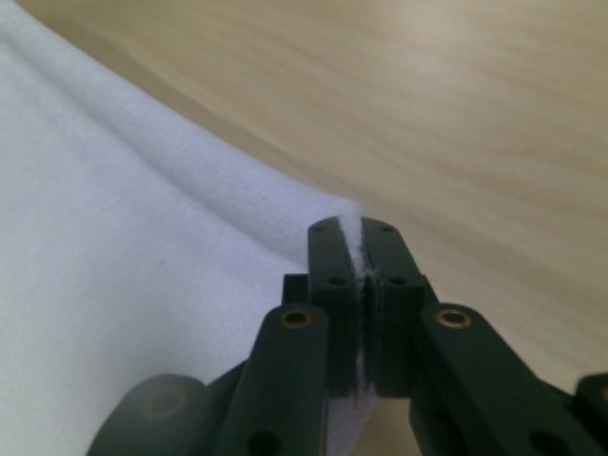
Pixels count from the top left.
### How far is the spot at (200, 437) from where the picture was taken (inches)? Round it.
2 inches

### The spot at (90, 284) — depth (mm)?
174 millimetres

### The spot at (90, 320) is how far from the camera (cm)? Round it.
17 centimetres

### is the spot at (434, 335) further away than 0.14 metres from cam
nope

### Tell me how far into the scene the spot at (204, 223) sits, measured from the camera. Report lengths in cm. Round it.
17 centimetres

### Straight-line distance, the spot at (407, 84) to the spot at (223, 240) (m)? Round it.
0.12 metres

